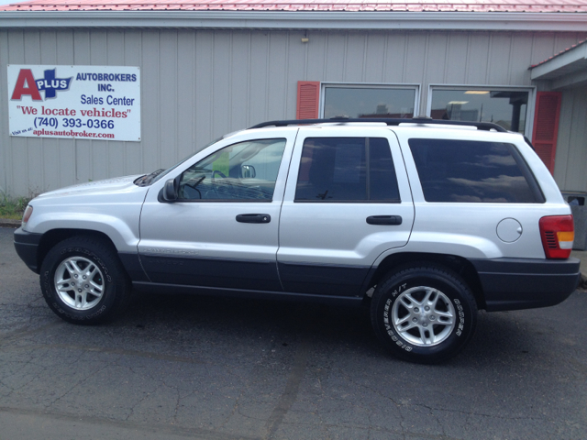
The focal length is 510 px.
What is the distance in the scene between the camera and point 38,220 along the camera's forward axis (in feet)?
15.2

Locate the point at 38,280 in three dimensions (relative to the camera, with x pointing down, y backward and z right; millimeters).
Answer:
(717, -6113, -3048)

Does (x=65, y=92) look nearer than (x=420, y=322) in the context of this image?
No

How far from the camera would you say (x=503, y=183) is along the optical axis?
396 cm

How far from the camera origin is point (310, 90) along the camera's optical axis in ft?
29.1

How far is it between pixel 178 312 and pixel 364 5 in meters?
6.33

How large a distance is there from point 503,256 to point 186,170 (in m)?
2.67

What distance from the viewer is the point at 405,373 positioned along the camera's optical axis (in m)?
3.96

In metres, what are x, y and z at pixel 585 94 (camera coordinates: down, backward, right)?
(-2.05, -8.38, 4.77)

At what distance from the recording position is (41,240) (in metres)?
4.68

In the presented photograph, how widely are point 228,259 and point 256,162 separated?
2.82 ft

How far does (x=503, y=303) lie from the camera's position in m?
3.97

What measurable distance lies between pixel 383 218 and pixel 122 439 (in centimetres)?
238

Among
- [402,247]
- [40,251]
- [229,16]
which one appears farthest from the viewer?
[229,16]

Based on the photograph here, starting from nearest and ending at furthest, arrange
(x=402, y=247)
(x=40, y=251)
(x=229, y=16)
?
(x=402, y=247)
(x=40, y=251)
(x=229, y=16)

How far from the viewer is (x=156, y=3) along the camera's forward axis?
31.0 ft

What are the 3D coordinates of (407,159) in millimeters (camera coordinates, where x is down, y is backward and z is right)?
(-490, -4117, 918)

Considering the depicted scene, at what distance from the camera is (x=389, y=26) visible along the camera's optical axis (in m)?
8.36

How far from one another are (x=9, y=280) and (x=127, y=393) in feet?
11.0

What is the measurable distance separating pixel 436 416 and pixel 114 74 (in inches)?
328

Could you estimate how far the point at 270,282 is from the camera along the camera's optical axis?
430cm

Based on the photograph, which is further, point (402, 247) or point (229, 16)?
point (229, 16)

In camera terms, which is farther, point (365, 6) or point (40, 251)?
point (365, 6)
